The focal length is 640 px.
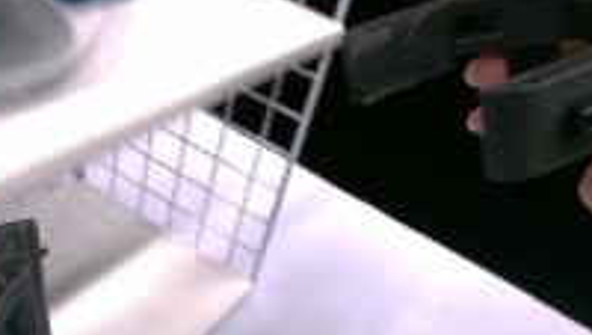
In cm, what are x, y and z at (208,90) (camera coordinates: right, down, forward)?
(-3.2, -2.8, 24.2)

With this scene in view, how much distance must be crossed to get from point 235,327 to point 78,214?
13.1cm

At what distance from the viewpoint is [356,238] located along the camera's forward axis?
532 mm

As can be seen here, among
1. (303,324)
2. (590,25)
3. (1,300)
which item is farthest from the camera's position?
(303,324)

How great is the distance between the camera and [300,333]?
1.383 ft

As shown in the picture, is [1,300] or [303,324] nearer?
[1,300]

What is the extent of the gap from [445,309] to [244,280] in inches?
6.44

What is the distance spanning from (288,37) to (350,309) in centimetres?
22.5

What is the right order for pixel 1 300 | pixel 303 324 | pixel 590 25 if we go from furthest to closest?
pixel 303 324, pixel 590 25, pixel 1 300

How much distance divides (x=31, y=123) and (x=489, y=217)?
110.5 cm

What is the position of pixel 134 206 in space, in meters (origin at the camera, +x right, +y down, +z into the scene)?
(-0.120, 0.030, 0.481)

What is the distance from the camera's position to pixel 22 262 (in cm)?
8.0

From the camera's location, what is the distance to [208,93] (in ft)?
0.80

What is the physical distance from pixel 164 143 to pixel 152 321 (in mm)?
223

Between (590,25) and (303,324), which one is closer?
(590,25)

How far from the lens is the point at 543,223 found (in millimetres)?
1169

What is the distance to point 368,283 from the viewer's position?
19.16 inches

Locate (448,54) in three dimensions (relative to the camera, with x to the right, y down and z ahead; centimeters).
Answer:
(5.4, -3.9, 23.2)

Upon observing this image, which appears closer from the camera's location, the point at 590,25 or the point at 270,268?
the point at 590,25

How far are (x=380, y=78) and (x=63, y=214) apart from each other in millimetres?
284

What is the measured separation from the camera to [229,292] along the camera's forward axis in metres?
0.41

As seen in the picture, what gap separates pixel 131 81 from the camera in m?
0.23

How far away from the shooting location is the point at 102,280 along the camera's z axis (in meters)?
0.39
